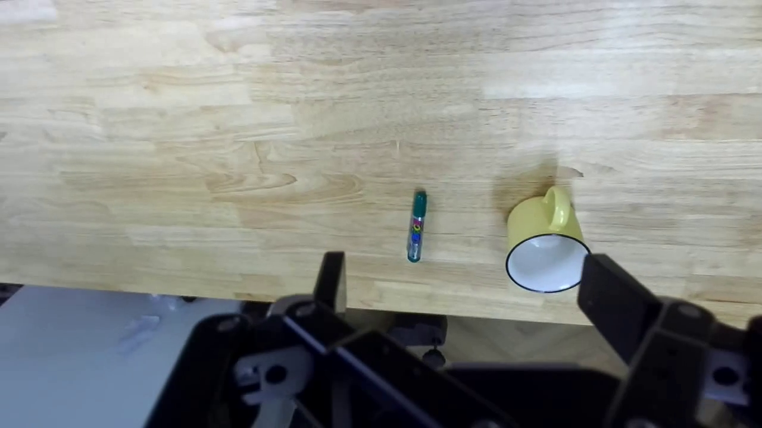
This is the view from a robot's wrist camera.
Suppose the image were accidentally flipped horizontally. Would the cup then show up to the right or left of the dark green cap at [419, 201]?
A) left
B) right
A)
With a horizontal ruler's zero at the left edge of the photo, which has the larger reading, the dark green cap at [419, 201] or the cup?
A) the cup
B) the dark green cap
A)
